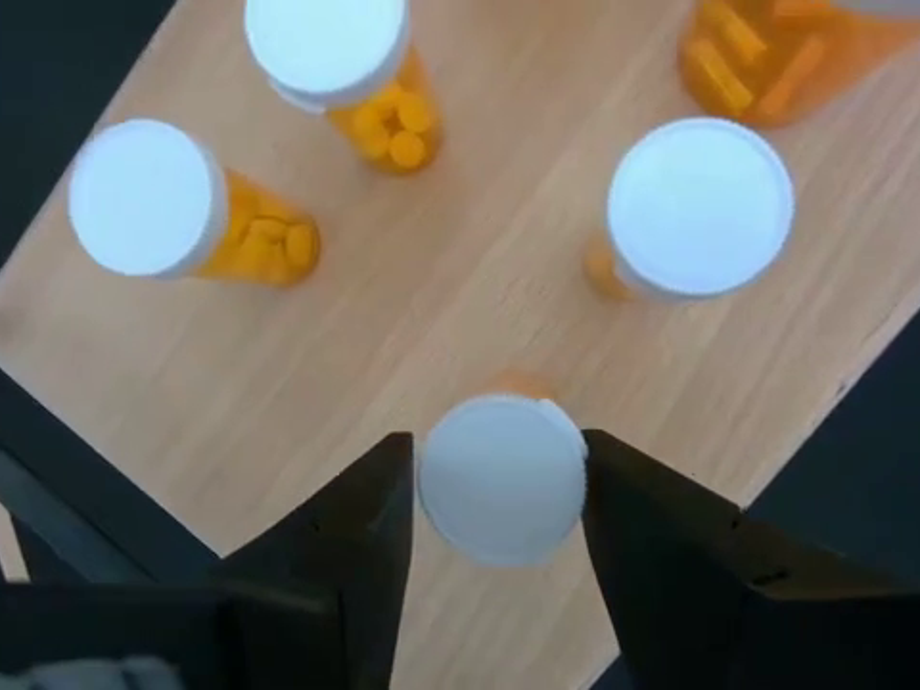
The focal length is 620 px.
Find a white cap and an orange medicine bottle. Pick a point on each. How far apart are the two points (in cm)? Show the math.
White cap: at (702, 188), depth ≈ 9.2 cm
Orange medicine bottle: at (773, 54), depth ≈ 13.7 cm
Gap across the image ≈ 5.5 cm
Depth gap = 13.7 − 9.2 = 4.5 cm
Total distance = √(gap across the image² + depth gap²) = √(5.5² + 4.5²) = 7.1 cm
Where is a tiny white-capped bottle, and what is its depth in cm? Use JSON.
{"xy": [336, 54], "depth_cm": 10.1}
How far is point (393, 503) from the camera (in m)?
0.081
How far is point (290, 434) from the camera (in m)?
0.166
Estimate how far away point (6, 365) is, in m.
0.178
